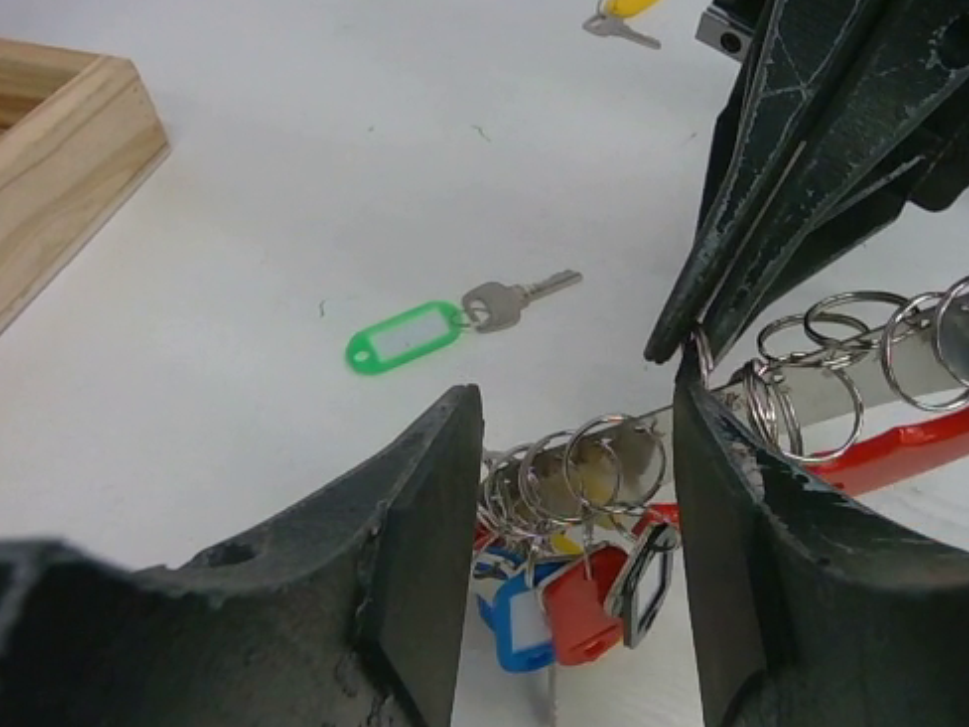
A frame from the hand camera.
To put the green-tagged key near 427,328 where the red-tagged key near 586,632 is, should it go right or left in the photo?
right
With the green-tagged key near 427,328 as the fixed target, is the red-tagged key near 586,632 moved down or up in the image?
up
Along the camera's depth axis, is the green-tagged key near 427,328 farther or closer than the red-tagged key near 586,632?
farther
